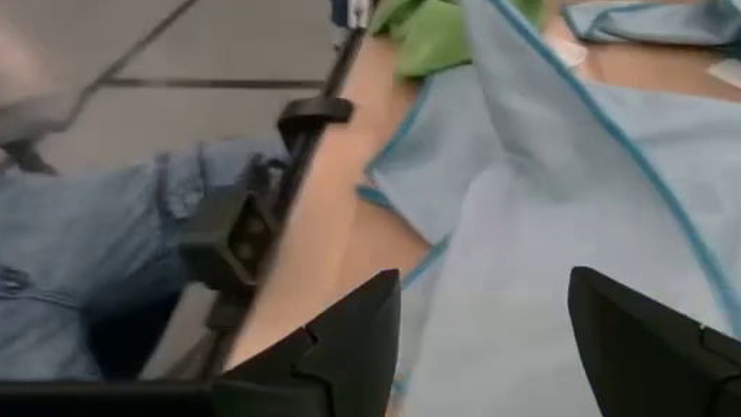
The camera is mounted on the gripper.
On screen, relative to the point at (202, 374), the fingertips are higher.
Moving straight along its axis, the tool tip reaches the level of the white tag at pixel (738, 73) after 31 centimetres.
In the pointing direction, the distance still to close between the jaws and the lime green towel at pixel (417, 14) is 35 centimetres.
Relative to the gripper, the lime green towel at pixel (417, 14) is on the left.
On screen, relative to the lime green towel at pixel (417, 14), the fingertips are lower.
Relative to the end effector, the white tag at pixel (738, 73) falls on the right.
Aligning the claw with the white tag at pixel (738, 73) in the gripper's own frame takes 25 centimetres to the right and 3 centimetres up.
